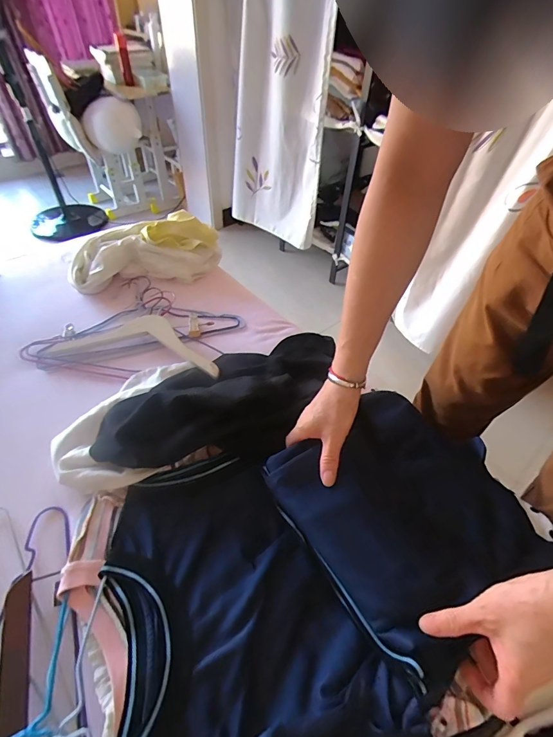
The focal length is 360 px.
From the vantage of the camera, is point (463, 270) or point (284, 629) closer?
point (284, 629)

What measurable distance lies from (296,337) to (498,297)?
334 mm

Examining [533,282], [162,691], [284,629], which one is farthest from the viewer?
[533,282]

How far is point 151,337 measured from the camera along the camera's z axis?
67.7cm

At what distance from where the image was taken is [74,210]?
191.7 centimetres

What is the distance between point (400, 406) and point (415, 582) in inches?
10.80

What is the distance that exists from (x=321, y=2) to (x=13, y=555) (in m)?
1.59

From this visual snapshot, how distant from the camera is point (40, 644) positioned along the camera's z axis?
369mm

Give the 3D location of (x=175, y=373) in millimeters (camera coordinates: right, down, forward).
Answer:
(-174, 9, 620)

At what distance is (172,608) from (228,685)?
0.09 meters

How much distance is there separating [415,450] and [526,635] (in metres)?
0.24

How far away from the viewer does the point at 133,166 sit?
1871 millimetres

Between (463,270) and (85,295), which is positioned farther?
(463,270)

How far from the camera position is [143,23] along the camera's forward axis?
1870 mm

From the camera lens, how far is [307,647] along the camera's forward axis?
0.37m

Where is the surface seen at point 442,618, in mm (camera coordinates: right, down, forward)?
(156, 235, 339)

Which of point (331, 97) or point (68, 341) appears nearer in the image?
point (68, 341)

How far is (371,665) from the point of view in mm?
352

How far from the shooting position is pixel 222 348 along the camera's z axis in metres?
0.68

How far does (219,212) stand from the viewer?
204.6 centimetres

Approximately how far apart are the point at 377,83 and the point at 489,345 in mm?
1017

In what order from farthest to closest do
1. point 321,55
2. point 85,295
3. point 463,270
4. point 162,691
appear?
point 321,55
point 463,270
point 85,295
point 162,691

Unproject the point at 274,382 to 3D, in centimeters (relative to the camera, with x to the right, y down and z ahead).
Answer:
(-0.3, 2.0, 51.3)
